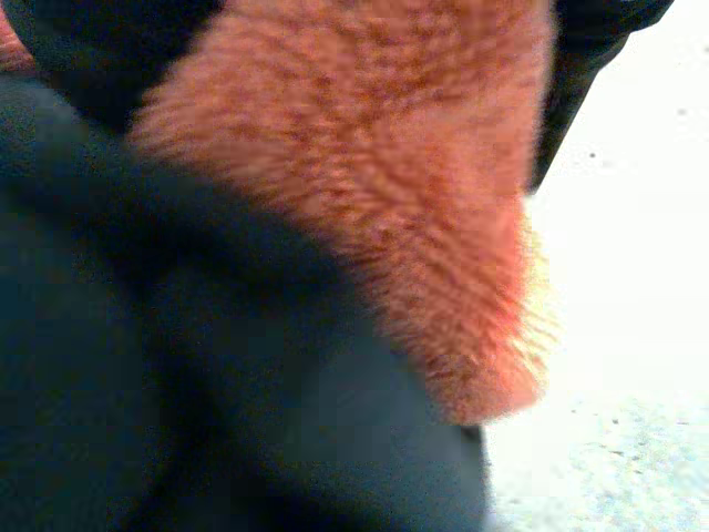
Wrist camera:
Operator: If I'm looking through this camera, how far away is the white table at pixel [632, 334]?
A. 51.7cm
B. 99.9cm
Robot: A.
Operator: If I'm looking through this camera, how far away is pixel [690, 375]?
A. 24.0cm
B. 51.2cm
C. 11.3cm
D. 5.3cm
Robot: B.
Operator: If I'm looking through this camera, how far away is pixel [556, 285]?
A. 33.3cm
B. 52.3cm
Robot: B.
Operator: If I'm looking through this camera, how far away is pixel [669, 336]?
A. 102.9cm
B. 51.2cm
Robot: B.
Operator: If I'm looking through this camera, how far away is pixel [567, 412]?
A. 88.5cm
B. 52.9cm
Robot: B.
Operator: If I'm looking through this camera, how far away is pixel [685, 469]?
A. 28.2cm
B. 51.8cm
C. 174.5cm
D. 95.0cm
Robot: B.
Operator: What's the z-distance of pixel [655, 360] from the camera?
A. 73.0cm
B. 51.5cm
Robot: B.
Operator: what is distance of pixel [634, 141] to the camera
A. 95.8cm
B. 50.5cm
C. 26.6cm
D. 14.0cm
Robot: B.
